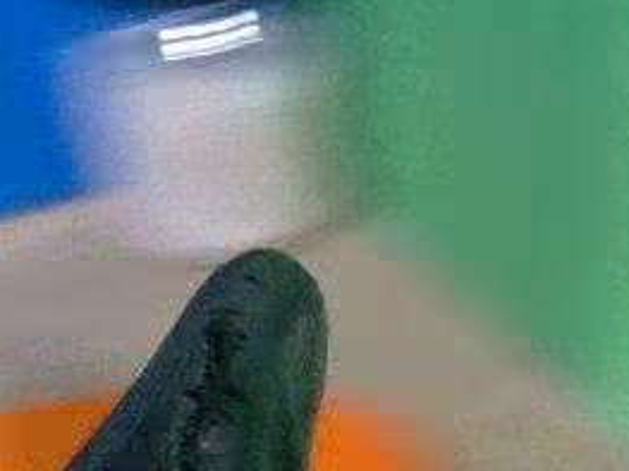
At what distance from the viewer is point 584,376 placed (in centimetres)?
37.6

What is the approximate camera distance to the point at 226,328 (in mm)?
79

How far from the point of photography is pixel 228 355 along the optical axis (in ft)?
0.251

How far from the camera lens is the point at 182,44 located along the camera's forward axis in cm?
42.3

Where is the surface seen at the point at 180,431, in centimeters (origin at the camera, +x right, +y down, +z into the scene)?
(-0.9, 1.4, 6.9)

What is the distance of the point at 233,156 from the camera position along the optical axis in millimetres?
449

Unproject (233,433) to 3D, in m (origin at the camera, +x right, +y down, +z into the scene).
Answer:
(-0.005, 0.014, 0.070)

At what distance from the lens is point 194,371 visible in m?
0.075

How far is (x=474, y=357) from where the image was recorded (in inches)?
16.74

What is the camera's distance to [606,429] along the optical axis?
0.378 metres

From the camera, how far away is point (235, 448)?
0.228 ft
